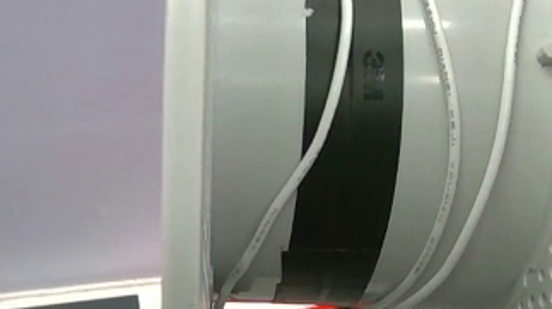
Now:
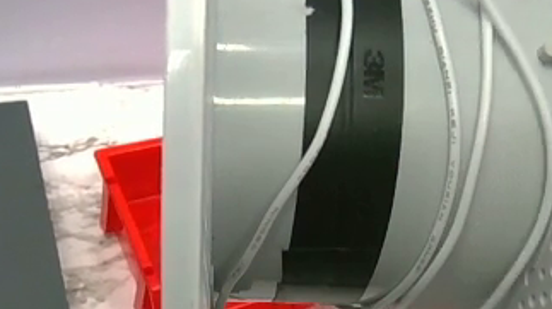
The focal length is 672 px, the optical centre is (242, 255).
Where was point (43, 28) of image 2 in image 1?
[153, 236]
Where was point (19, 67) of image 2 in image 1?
[135, 265]
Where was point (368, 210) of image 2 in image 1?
moved
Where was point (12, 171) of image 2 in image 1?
out of view
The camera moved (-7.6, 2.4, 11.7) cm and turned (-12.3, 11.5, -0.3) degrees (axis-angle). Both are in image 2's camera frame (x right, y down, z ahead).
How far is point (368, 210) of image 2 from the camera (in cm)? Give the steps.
In image 1: it moved, so can't triangulate
Depth ≈ 12.3 cm
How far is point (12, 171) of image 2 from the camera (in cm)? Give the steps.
In image 1: out of view, so can't triangulate
Depth ≈ 58.2 cm
